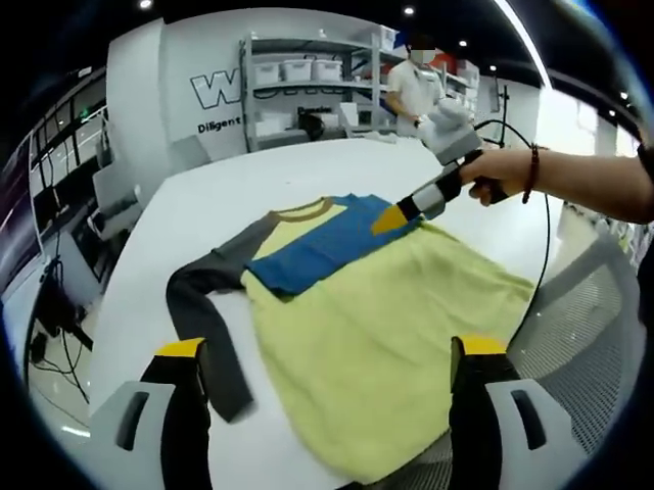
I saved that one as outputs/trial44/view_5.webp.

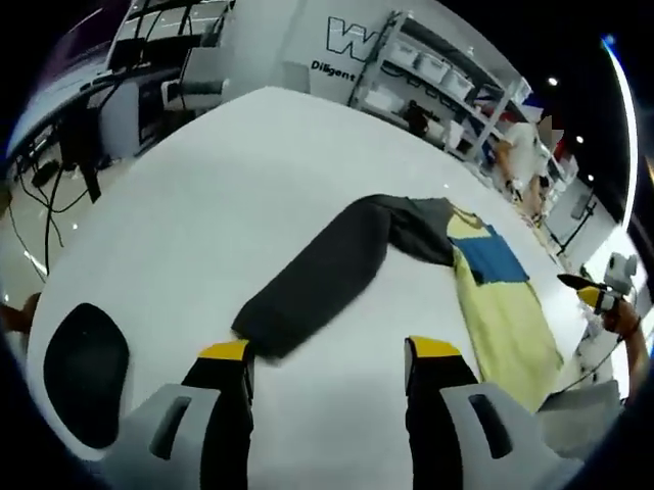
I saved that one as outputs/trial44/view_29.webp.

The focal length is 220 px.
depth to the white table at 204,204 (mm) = 186
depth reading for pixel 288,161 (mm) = 297
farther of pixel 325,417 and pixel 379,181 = pixel 379,181
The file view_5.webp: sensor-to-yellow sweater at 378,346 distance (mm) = 200
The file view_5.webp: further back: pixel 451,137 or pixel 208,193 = pixel 208,193
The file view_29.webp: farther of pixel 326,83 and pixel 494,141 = pixel 494,141
